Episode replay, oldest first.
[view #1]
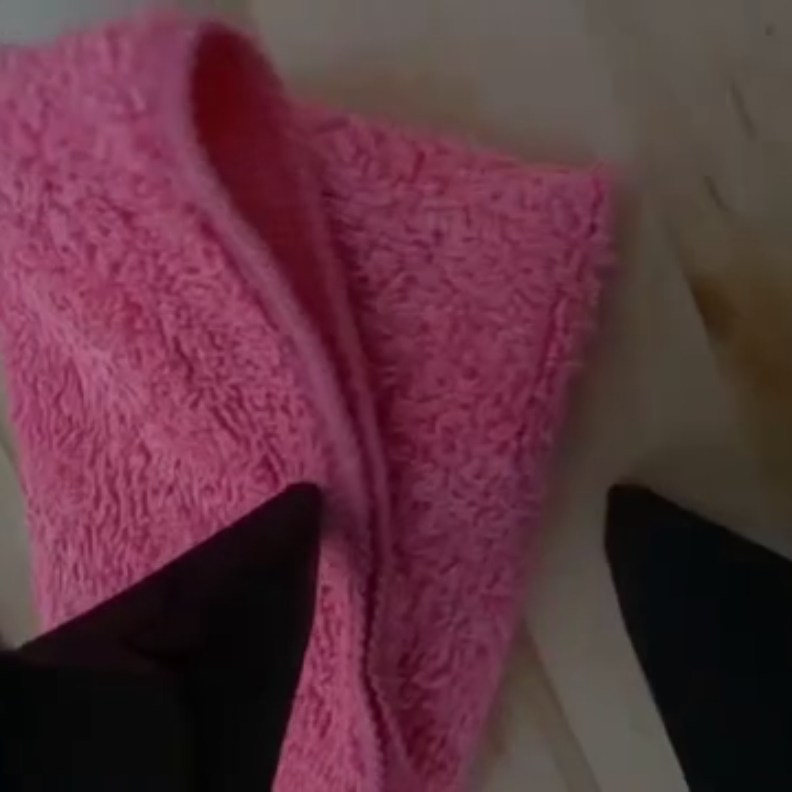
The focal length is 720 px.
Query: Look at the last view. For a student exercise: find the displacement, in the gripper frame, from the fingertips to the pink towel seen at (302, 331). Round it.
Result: left by 0.03 m; up by 0.03 m; forward by 0.00 m
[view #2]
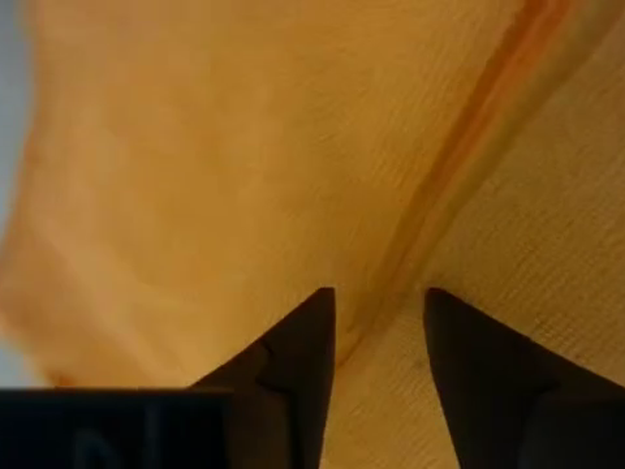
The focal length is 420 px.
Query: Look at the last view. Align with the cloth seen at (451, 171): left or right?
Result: right
